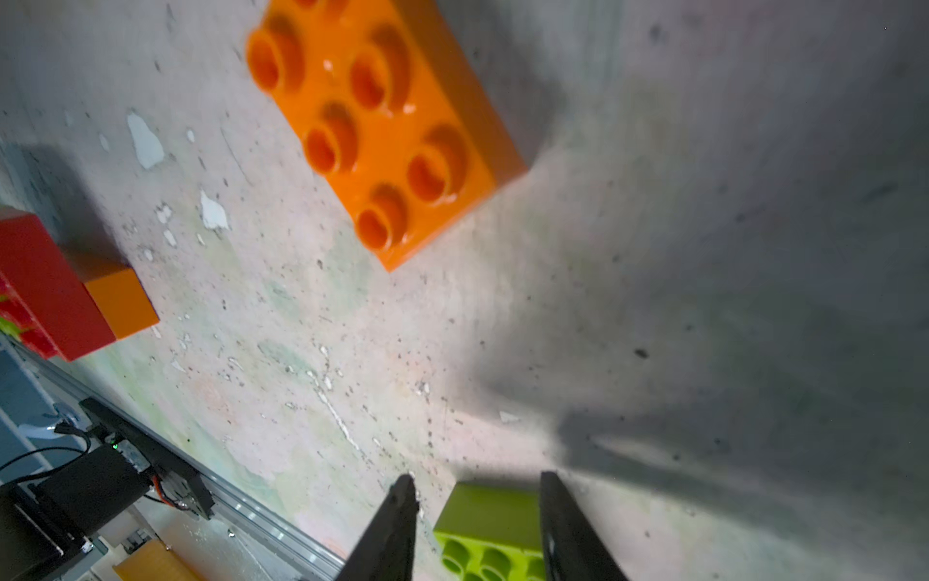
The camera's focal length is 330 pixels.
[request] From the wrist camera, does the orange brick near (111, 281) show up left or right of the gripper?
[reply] It's left for the orange brick near (111, 281).
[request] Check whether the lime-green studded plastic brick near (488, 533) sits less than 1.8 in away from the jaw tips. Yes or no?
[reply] yes
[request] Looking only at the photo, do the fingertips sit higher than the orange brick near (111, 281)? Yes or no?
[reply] No.
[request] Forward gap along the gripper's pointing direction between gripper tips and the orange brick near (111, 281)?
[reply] About 90 mm.
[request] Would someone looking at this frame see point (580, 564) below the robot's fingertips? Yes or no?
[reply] Yes.
